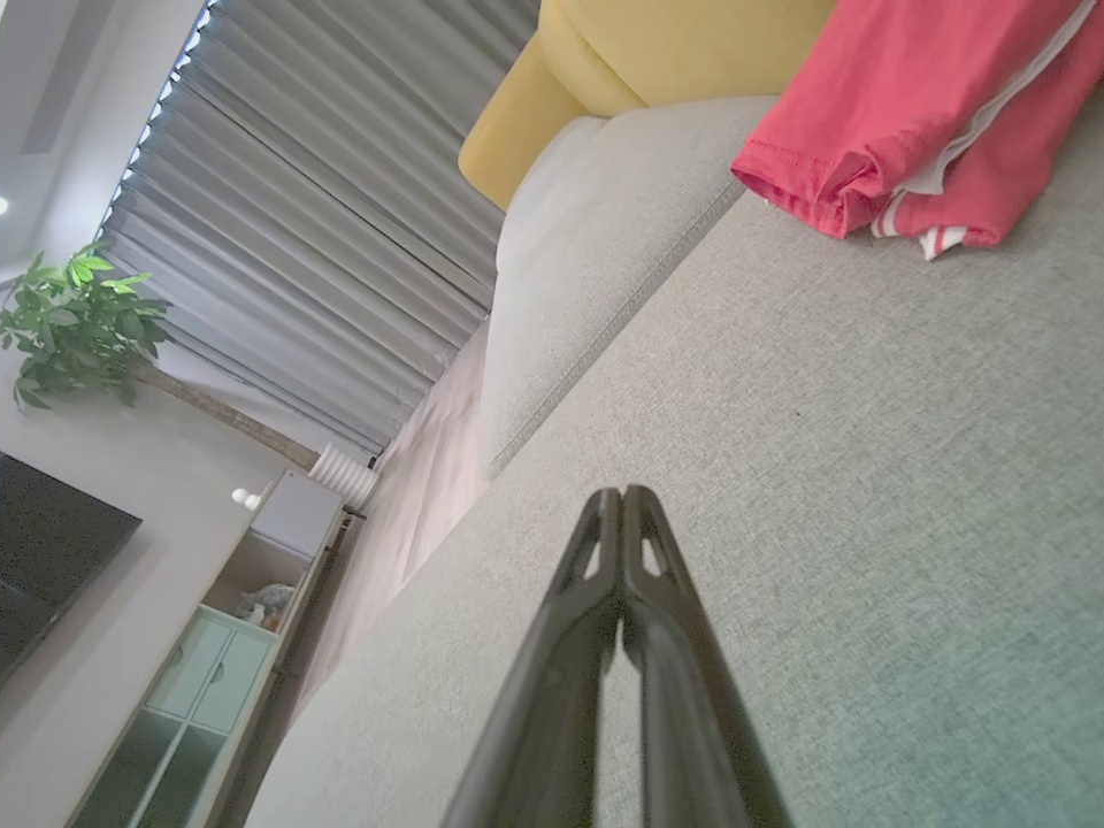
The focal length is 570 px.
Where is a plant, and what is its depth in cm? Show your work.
Position in the image: (75, 322)
Edges: (34, 406), (113, 275)
Size in the image = sqrt((113 - 34)^2 + (406 - 275)^2) = 153 px
True size ≈ 75.6 cm
Distance from the camera = focal length * true size / size in the image = 570 * 75.6 / 153 = 281.6 cm
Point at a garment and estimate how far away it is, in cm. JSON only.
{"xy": [938, 102], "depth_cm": 17.8}
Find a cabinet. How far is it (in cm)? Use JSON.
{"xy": [227, 645], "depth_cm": 213.1}
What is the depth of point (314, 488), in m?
3.027
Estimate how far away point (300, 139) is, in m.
3.161
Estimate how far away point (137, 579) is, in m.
2.388
